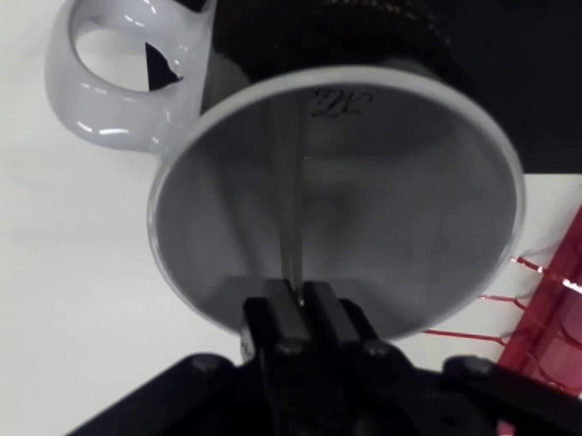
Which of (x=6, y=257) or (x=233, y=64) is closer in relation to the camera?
(x=233, y=64)

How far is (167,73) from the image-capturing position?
8.83 inches

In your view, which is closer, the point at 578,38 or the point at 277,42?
the point at 277,42

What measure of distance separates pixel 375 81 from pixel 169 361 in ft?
0.818

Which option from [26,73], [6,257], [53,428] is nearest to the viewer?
[26,73]

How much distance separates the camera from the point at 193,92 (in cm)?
14.4

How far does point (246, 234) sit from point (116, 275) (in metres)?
0.121

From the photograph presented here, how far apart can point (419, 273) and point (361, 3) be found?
76 mm

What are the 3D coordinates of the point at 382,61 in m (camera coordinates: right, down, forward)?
(0.018, -0.033, 0.132)

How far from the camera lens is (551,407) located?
0.115 m

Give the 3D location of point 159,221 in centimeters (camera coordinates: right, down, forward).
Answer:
(-3.3, 0.1, 14.6)

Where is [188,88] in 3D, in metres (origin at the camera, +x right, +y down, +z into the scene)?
(-0.026, -0.033, 0.148)

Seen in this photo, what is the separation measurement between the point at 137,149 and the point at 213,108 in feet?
0.105

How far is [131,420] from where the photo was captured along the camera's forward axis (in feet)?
0.321

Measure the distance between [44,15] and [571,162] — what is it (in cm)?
21.4

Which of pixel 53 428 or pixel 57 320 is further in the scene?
pixel 53 428

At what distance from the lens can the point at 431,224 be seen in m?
0.180

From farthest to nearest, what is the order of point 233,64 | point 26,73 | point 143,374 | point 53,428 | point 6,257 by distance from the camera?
point 53,428 → point 143,374 → point 6,257 → point 26,73 → point 233,64

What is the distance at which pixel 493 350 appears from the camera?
13.45 inches

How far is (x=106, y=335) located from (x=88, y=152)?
0.390 feet

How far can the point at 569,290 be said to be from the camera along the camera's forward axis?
300 millimetres

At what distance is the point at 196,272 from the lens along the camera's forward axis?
0.170 m

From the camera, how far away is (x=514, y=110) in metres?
0.247
